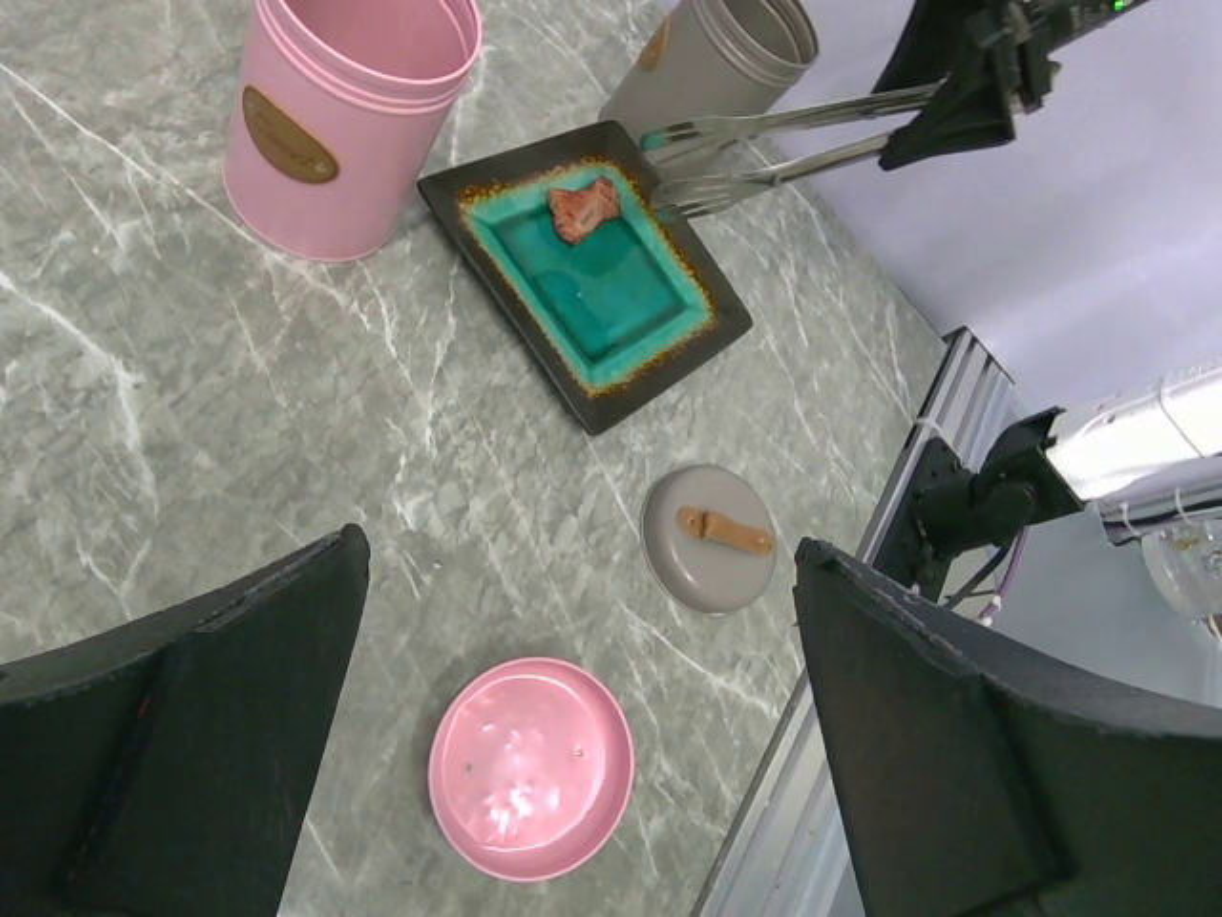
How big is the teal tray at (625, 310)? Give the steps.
Actual span: about 20.6 cm
Opposite edges: (514, 150), (673, 382)
Apparent span = sqrt((673 - 514)^2 + (382 - 150)^2) = 281 px
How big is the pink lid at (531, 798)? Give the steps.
Actual span: about 11.2 cm
Opposite edges: (531, 660), (531, 879)
Apparent span = 879 - 660 = 219 px
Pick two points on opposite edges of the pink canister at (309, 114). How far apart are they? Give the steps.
Actual span: about 9.9 cm
Opposite edges: (237, 101), (435, 137)
Apparent span = sqrt((435 - 237)^2 + (137 - 101)^2) = 201 px
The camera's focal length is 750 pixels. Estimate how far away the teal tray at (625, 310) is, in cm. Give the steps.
Depth = focal length * actual span / apparent span = 750 * 20.6 / 281 = 55.0 cm
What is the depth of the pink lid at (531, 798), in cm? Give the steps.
Depth = focal length * actual span / apparent span = 750 * 11.2 / 219 = 38.4 cm
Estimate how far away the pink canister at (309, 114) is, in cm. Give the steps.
Depth = focal length * actual span / apparent span = 750 * 9.9 / 201 = 36.9 cm
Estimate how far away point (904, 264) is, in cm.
84.2
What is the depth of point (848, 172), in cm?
80.7
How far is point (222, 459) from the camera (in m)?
0.394
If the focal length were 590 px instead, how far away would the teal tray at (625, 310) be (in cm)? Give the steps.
Depth = focal length * actual span / apparent span = 590 * 20.6 / 281 = 43.3 cm
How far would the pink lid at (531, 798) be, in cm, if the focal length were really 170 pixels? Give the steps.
Depth = focal length * actual span / apparent span = 170 * 11.2 / 219 = 8.7 cm
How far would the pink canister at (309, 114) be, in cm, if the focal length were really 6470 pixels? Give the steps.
Depth = focal length * actual span / apparent span = 6470 * 9.9 / 201 = 318.7 cm
